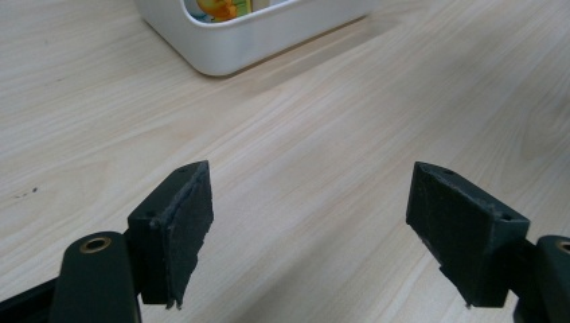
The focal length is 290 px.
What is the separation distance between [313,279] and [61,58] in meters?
0.253

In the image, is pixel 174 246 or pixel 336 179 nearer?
pixel 174 246

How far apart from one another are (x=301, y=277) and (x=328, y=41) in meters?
0.220

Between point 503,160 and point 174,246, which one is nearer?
point 174,246

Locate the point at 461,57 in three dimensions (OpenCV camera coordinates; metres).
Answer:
(0.175, -0.104, 0.287)

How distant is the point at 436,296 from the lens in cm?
15.6

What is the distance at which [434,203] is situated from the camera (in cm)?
8.8

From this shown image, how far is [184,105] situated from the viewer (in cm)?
21.4

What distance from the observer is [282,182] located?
0.611ft

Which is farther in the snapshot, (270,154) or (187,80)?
(187,80)

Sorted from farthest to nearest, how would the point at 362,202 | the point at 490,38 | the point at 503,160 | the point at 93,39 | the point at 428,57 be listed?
the point at 490,38 → the point at 428,57 → the point at 93,39 → the point at 503,160 → the point at 362,202

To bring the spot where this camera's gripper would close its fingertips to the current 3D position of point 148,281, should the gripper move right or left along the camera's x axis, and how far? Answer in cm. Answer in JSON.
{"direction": "left", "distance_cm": 4.2}

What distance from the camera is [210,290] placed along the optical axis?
0.482 ft

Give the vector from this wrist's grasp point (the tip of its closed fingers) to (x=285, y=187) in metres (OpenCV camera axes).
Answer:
(-0.009, 0.009, 0.071)

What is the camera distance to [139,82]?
8.78 inches

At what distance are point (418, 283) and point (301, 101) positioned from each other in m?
0.146

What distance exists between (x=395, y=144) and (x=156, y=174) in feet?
0.543

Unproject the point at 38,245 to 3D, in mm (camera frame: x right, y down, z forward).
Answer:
(-128, 43, 150)

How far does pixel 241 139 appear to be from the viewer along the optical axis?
0.202 meters

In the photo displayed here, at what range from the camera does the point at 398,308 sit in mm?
151

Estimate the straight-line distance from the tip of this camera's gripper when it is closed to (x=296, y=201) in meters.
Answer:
0.068

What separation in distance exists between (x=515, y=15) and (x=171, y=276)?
45.9 centimetres

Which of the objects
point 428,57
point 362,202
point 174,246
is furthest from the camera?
point 428,57

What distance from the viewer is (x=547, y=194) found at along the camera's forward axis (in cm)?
20.1

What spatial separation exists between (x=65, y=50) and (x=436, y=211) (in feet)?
0.949

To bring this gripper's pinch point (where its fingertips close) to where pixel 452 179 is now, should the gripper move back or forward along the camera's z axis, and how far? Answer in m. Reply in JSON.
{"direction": "back", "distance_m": 0.028}

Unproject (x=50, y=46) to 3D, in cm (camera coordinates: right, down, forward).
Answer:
(-19.2, -9.4, 23.7)
